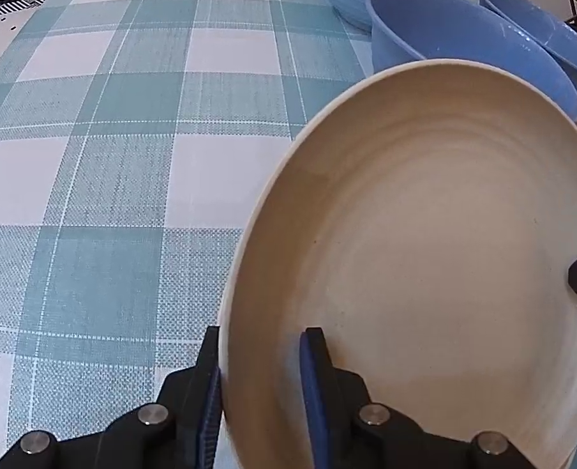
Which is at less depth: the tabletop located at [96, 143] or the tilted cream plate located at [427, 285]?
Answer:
The tilted cream plate.
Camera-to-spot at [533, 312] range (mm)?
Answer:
Approx. 150mm.
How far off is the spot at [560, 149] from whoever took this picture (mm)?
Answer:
Approx. 130mm.
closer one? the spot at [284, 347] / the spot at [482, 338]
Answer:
The spot at [284, 347].
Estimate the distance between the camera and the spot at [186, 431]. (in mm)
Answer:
Approx. 72mm.
